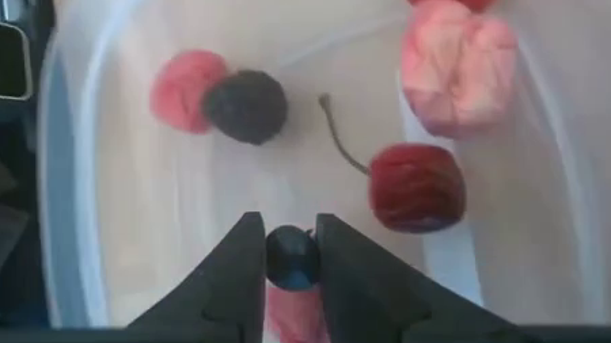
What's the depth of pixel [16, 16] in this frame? From where the picture was taken, pixel [16, 16] is about 233mm away.
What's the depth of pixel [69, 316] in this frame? From where the picture was taken, pixel [69, 316] is about 209mm away.
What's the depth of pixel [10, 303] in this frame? From where the picture was taken, pixel [10, 303] is about 567mm away.
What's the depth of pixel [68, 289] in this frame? From where the picture was taken, pixel [68, 289] is about 212mm away.
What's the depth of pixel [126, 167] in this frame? From where the picture was taken, pixel [126, 167] is about 196mm away.
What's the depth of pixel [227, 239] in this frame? From where the picture was taken, pixel [227, 239] is about 87mm away.
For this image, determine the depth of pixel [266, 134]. Along the camera's viewing axis, pixel [266, 134] is 136mm out.
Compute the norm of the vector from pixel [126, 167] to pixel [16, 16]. The distance from pixel [126, 167] to pixel [16, 16] is 127mm.
